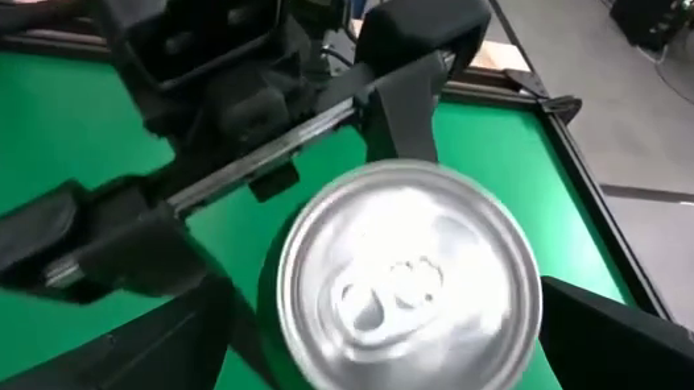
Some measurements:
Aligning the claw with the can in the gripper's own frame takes 0.1 in right and 0.4 in up.
